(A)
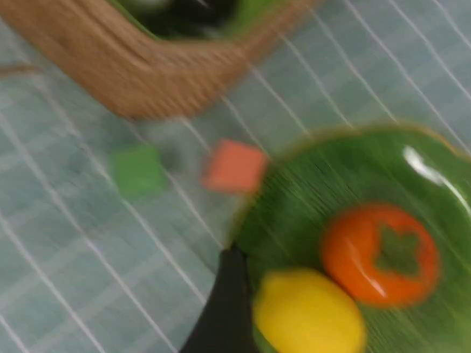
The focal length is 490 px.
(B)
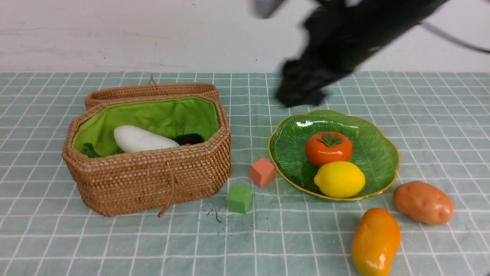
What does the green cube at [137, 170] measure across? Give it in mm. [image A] 40 mm wide.
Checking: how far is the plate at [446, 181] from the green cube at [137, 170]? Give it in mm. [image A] Close to 260 mm.
